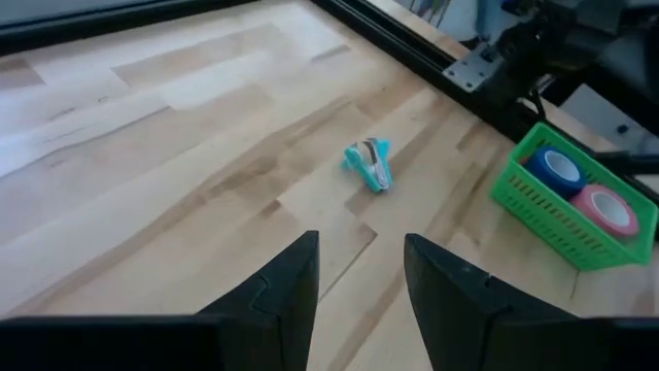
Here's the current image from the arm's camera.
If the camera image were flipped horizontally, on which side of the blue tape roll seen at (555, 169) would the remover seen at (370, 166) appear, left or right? Right
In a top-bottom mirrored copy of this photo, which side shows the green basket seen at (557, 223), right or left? Right
